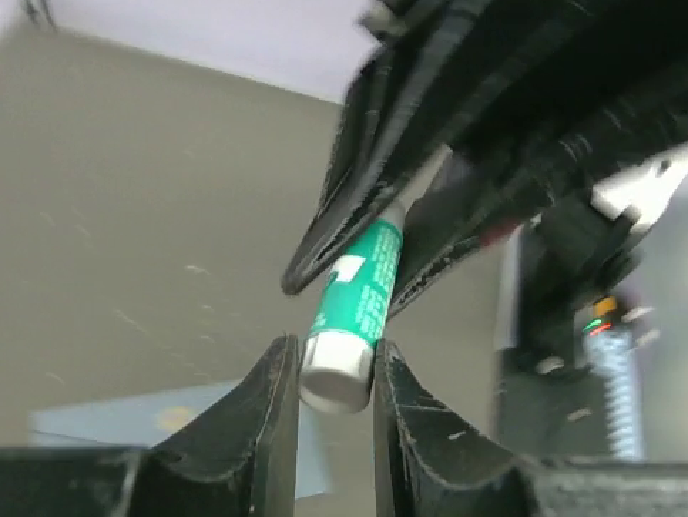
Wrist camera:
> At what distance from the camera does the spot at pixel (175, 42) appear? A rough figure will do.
Approx. 79 cm
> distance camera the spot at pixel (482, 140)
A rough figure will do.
Approx. 15 cm
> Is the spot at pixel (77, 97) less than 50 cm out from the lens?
Nope
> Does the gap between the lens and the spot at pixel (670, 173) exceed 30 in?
Nope
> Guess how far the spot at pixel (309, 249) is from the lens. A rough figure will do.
Approx. 17 cm
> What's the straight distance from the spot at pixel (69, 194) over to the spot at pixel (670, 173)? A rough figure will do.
Approx. 56 cm
